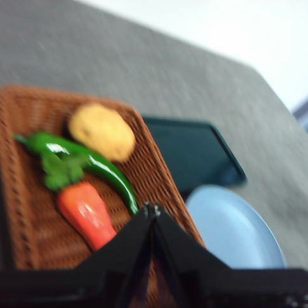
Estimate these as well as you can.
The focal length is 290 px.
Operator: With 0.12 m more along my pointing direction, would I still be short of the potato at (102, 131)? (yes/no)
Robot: yes
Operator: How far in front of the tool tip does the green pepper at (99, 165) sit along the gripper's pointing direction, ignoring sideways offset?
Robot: about 20.7 cm
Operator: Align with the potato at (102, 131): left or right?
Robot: left
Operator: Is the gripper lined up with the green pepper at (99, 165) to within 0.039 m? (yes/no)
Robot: no
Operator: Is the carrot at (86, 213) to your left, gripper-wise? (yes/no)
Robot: yes
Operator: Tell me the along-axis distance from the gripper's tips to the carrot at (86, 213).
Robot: about 13.8 cm
